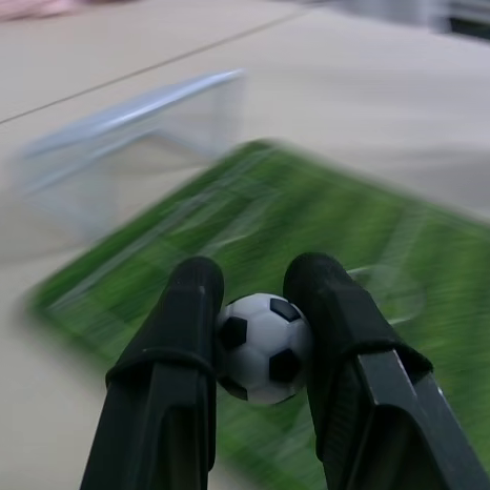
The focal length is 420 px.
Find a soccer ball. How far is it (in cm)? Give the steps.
Position in the image: (263, 337)
Opposite edges: (263, 293), (263, 404)
Size in the image = 404 - 293 = 111 px
Actual size ~ 2.1 cm
Distance = focal length * actual size / size in the image = 420 * 2.1 / 111 = 7.9 cm
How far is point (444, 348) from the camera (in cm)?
16.2
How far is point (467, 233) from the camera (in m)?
0.219
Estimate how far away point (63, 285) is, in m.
0.177
